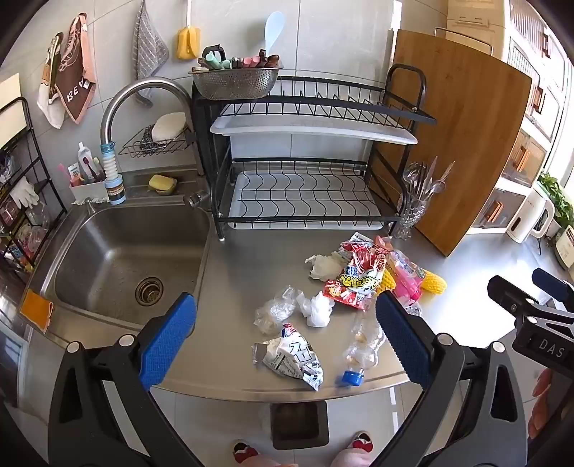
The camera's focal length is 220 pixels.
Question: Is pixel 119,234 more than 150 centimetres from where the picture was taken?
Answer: Nope.

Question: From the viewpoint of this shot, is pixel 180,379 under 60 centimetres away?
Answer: Yep.

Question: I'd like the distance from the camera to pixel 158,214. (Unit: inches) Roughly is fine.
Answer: Somewhere near 24 inches.

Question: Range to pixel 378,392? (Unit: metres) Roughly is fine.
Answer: It's roughly 0.83 metres from the lens.

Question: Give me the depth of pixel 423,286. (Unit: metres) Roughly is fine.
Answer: About 0.39 metres.

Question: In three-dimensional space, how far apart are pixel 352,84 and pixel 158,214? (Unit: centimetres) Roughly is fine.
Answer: Roughly 67 centimetres in a straight line.

